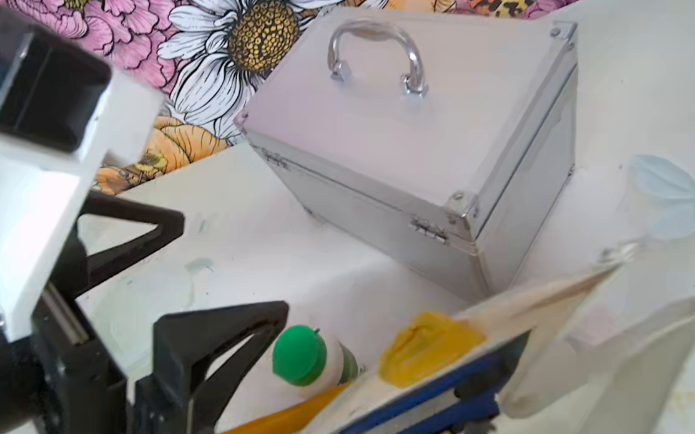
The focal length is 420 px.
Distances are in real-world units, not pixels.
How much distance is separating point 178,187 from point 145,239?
0.42 meters

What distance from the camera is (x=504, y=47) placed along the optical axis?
31.5 cm

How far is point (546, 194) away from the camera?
379 mm

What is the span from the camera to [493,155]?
280 millimetres

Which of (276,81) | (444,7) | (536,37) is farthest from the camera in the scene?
(444,7)

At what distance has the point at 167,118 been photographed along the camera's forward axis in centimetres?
61.9

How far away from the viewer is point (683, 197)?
0.37m

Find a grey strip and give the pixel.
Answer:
[424, 416]

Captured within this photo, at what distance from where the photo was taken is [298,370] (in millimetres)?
318

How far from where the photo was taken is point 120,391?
0.17 meters

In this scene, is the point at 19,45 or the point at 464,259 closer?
the point at 19,45

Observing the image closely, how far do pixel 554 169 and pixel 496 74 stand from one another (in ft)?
0.37

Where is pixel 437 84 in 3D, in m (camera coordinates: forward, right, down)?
(0.325, 0.069, -0.097)

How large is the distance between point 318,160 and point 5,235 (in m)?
0.22

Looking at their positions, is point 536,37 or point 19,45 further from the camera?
point 536,37

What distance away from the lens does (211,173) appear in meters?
0.63

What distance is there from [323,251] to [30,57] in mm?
379

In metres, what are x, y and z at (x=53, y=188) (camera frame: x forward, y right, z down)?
(0.144, -0.103, -0.010)
